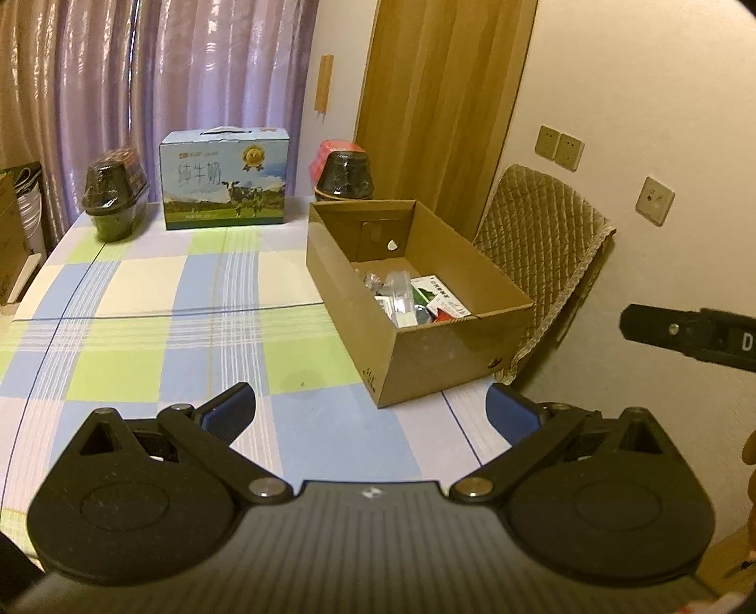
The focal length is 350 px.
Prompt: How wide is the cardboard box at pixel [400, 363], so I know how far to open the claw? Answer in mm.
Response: 245 millimeters

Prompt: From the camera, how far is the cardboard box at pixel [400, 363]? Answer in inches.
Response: 14.9 inches

